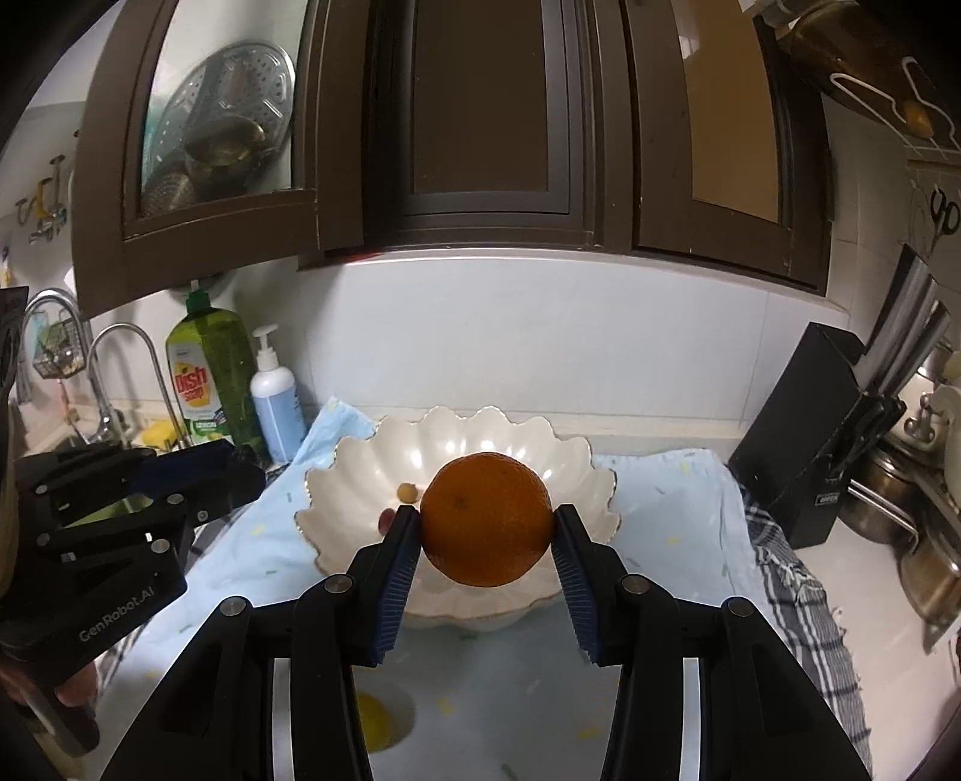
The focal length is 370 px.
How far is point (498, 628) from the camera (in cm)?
25.2
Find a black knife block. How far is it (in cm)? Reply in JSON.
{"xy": [785, 456], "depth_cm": 30.0}
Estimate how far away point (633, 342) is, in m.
0.400
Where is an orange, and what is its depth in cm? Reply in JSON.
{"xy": [485, 508], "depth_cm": 10.7}
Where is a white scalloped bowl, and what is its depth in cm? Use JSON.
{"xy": [348, 494], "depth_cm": 35.0}
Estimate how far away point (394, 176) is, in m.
0.461
